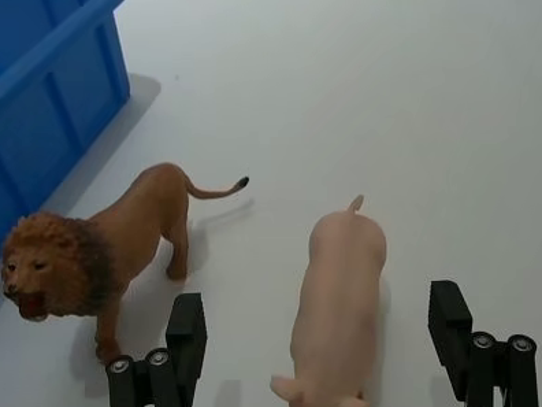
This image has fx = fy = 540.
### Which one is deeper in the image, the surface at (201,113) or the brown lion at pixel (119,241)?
The surface at (201,113).

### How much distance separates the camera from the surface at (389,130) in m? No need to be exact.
The depth is 0.30 m.

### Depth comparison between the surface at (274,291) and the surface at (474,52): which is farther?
The surface at (474,52).

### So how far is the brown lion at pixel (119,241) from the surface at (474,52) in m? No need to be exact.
approx 0.27 m

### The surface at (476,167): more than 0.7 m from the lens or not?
no

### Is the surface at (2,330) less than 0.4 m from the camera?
yes

